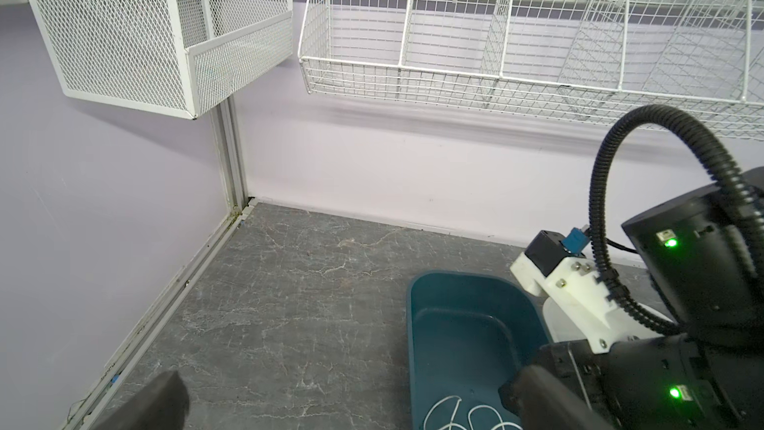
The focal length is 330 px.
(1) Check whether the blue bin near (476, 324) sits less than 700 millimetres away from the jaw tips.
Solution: yes
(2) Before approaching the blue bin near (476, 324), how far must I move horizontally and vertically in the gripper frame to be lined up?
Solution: right: 187 millimetres and down: 266 millimetres
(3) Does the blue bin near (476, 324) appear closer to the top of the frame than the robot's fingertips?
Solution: yes
